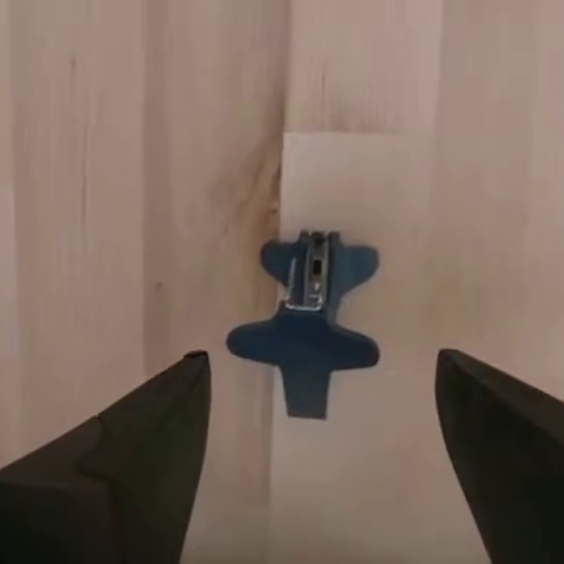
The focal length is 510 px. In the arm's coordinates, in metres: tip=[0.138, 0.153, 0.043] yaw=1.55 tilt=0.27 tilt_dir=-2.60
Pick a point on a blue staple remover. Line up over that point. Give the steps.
Blue staple remover: at (306, 318)
Where the gripper would land: (331, 356)
Offset right in the image ≈ -0.005 m
Offset up in the image ≈ 0.010 m
Image right, in the arm's axes = (cos(yaw), sin(yaw)) = (cos(1.55), sin(1.55)) = (0.021, 1.000)
Image up, in the arm's axes = (-sin(yaw), cos(yaw)) = (-1.000, 0.021)
Move = offset right × image right + offset up × image up = -0.005 × (0.021, 1.000) + 0.010 × (-1.000, 0.021) = (-0.010, -0.005) m
New position = tip + move = (0.138, 0.153) + (-0.010, -0.005) = (0.128, 0.148) m
Length of the move = √((-0.010)² + (-0.005)²) = 0.011 m
Already lined up (within 0.02 m)? 0.011 < 0.02, so yes
